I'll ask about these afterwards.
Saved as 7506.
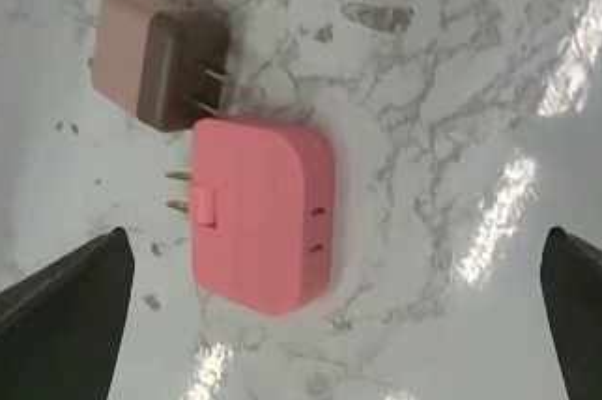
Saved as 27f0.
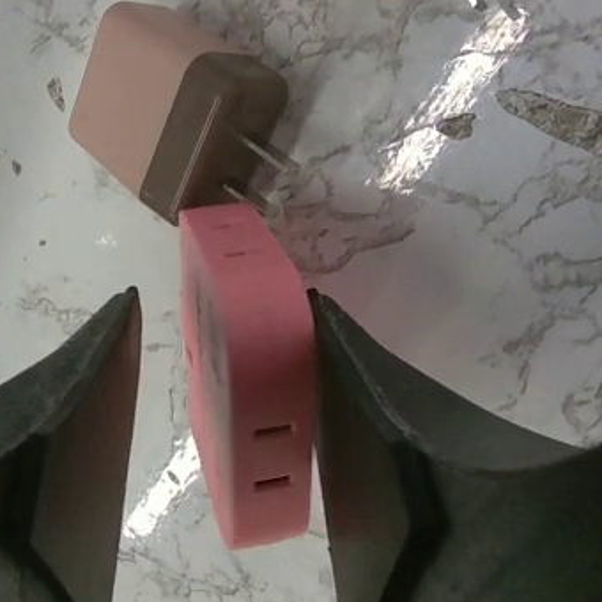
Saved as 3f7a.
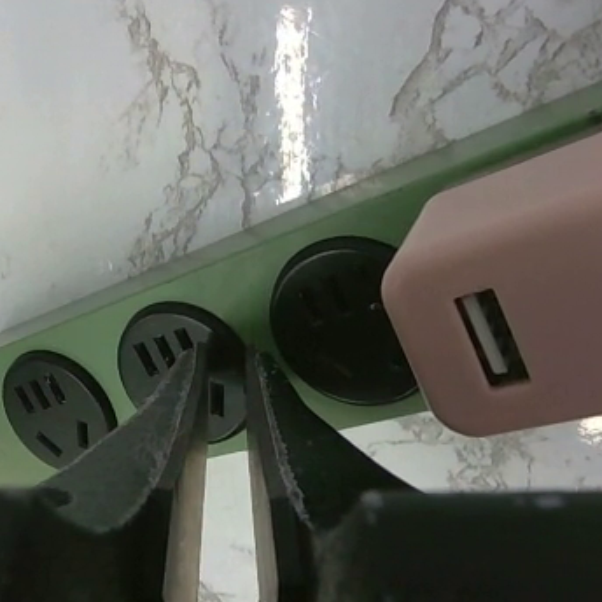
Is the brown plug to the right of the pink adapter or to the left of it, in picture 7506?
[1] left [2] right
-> 1
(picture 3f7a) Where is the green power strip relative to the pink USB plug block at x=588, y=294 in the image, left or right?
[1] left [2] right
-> 1
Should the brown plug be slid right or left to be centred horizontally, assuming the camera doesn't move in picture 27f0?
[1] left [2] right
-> 2
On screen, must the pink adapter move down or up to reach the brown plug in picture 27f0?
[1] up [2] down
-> 1
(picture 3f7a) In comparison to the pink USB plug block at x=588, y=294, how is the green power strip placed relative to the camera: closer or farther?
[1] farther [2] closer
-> 1
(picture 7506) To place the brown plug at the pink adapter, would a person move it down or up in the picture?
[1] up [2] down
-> 2
